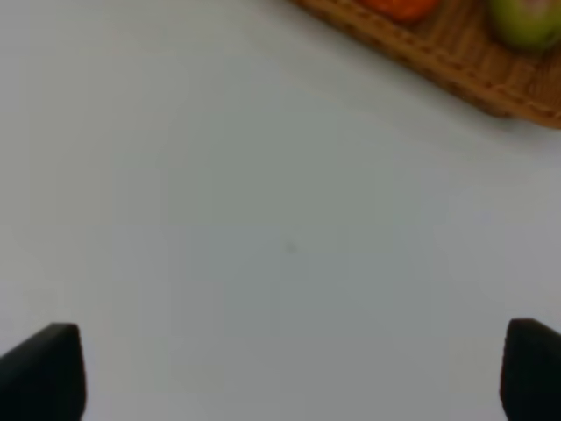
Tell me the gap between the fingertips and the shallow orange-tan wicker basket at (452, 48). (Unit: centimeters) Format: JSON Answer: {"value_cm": 41.7}
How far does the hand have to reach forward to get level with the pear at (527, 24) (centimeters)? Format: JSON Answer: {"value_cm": 34.7}
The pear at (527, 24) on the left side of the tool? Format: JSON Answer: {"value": false}
